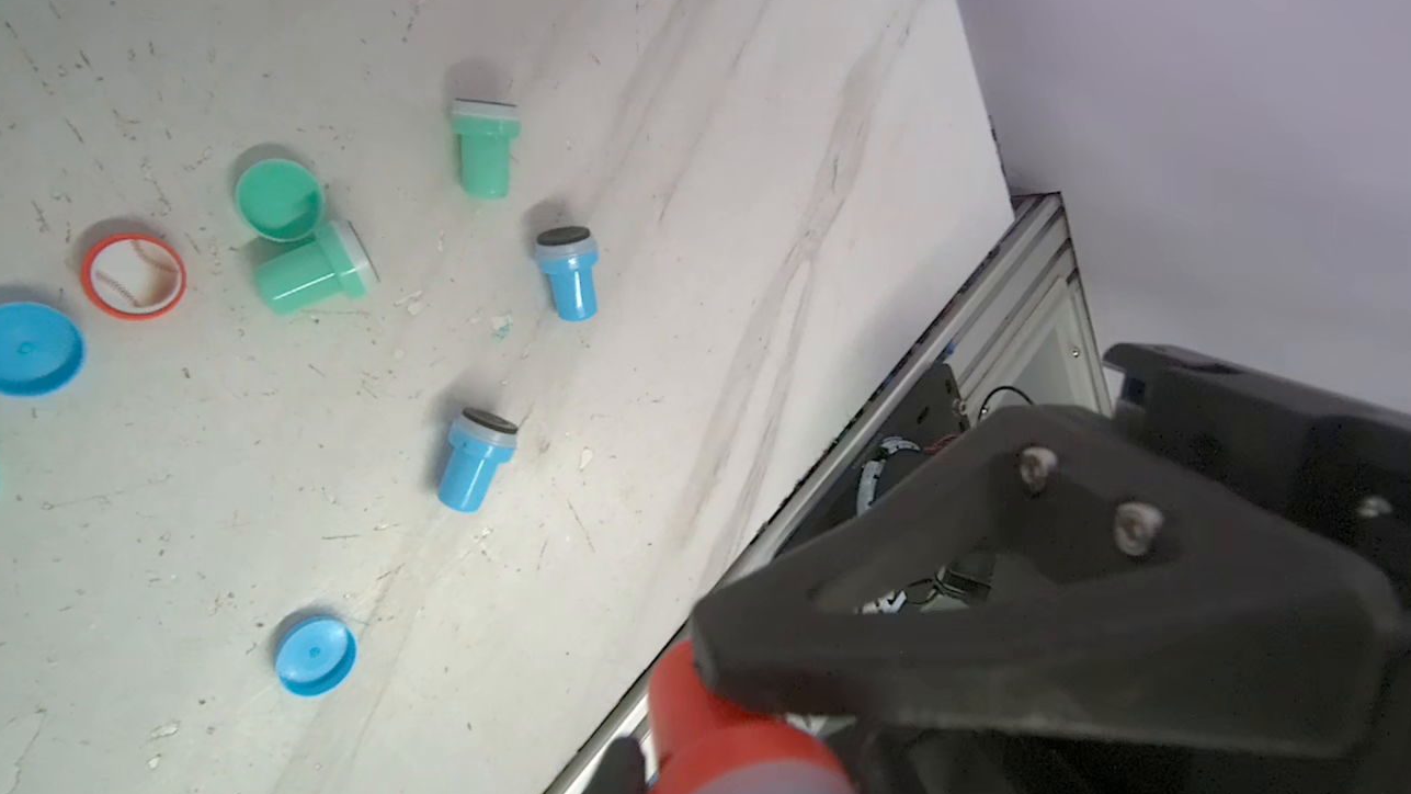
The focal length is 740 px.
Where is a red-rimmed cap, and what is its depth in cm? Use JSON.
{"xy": [134, 278], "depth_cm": 23.3}
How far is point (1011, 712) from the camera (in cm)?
9.0
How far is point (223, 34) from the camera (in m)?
0.251
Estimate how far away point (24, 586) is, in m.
0.226
